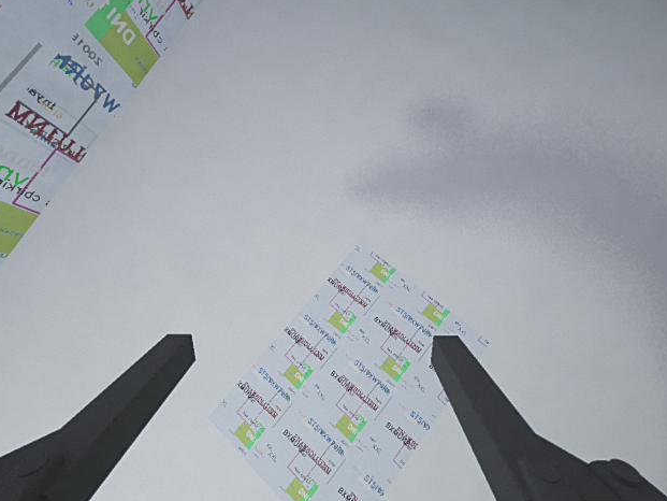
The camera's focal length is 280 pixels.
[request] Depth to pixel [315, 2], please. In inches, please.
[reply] 21.4 in
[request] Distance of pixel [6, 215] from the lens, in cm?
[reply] 41.8 cm
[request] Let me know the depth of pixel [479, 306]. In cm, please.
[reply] 36.6 cm
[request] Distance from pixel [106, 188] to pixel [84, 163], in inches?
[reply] 2.7 in
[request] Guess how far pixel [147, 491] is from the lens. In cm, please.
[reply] 33.5 cm
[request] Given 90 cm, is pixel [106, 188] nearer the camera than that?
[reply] yes
